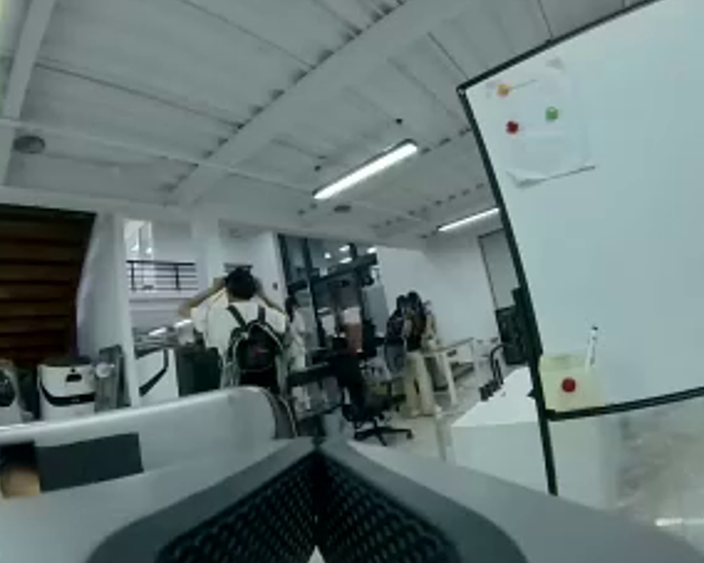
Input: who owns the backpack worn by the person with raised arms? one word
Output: Unknown
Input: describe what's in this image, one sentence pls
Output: A tilted view of a bright white indoor workspace with several people standing in the background, an office chair and desks, and a dark-framed whiteboard on the right.
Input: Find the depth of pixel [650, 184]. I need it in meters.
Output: 0.66 metres
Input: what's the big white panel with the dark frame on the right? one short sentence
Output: It's a whiteboard.
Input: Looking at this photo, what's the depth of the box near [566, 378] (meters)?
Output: 0.69 metres
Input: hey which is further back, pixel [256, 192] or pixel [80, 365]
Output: pixel [256, 192]
